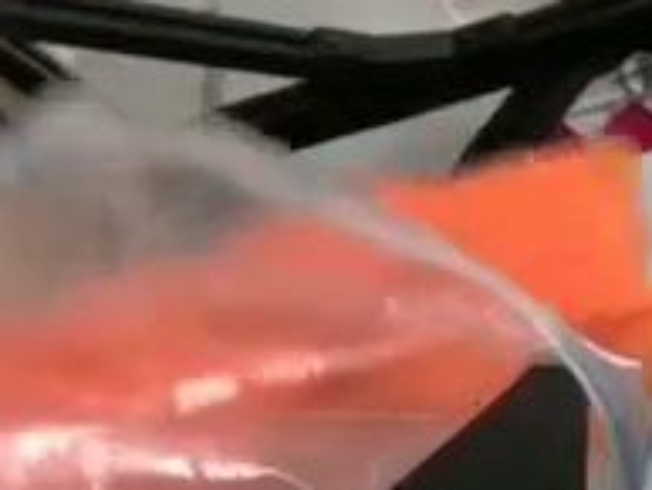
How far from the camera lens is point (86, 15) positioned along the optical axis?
0.558 meters

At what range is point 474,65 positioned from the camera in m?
0.602

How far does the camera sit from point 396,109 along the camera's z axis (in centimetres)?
63.8

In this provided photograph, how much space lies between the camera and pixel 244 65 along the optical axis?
0.593 meters

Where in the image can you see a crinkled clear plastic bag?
[18, 444]
